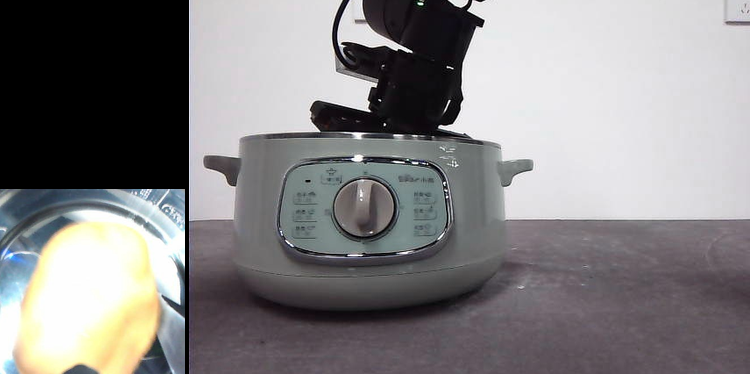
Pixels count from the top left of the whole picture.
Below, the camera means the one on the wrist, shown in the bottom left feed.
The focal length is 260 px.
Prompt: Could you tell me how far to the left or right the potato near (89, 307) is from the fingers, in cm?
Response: right 0.5

